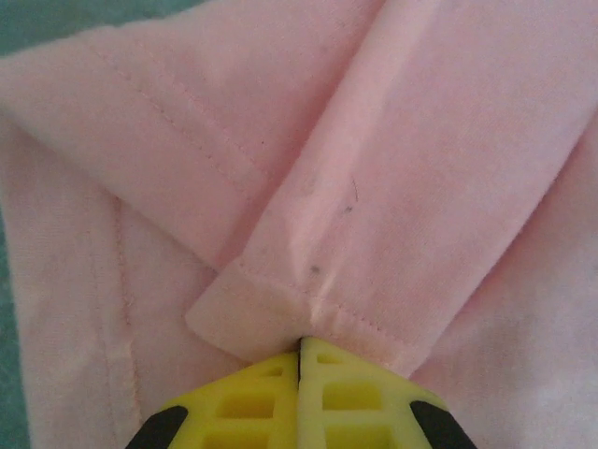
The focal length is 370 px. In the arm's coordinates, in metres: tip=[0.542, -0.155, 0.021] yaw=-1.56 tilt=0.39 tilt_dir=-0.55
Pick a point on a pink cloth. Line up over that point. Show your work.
Pink cloth: at (237, 178)
Going straight down, the gripper lands at: (299, 361)
Error right in the picture ~ -0.013 m
Error up in the picture ~ 0.047 m
Picture right, in the arm's axes = (cos(yaw), sin(yaw)) = (cos(-1.56), sin(-1.56)) = (0.011, -1.000)
Picture up, in the arm's axes = (-sin(yaw), cos(yaw)) = (1.000, 0.011)
Move = error right * picture right + error up * picture up = -0.013 * (0.011, -1.000) + 0.047 * (1.000, 0.011) = (0.047, 0.014) m
Target = tip + move = (0.542, -0.155) + (0.047, 0.014) = (0.589, -0.141) m
Length of the move = sqrt(0.047**2 + 0.014**2) = 0.049 m
Lined up already (within 0.02 m)? 0.049 >= 0.02, so no
